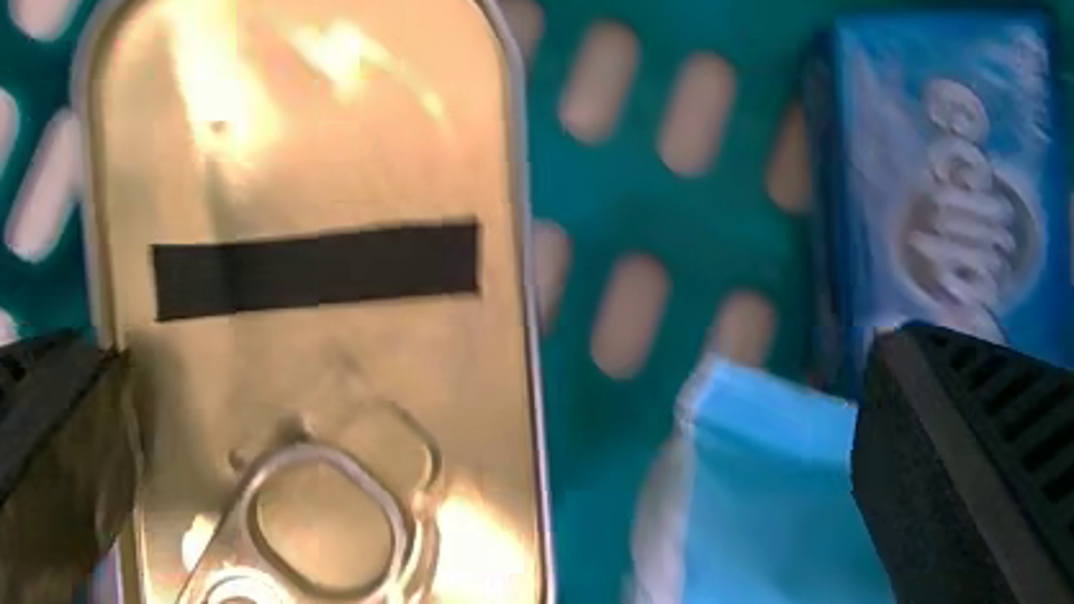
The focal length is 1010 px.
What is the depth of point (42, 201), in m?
0.14
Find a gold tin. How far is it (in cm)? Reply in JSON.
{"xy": [312, 235], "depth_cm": 12.3}
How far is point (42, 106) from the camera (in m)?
0.14
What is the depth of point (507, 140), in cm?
12.4
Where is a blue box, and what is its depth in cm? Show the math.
Pixel: (933, 106)
Edges: (815, 206), (1067, 194)
Size in pixels = √((1067 - 815)² + (206 - 194)²) = 252 px
Real size ≈ 3.9 cm
Distance from the camera = focal length · real size / size in pixels = 1010 · 3.9 / 252 = 15.6 cm
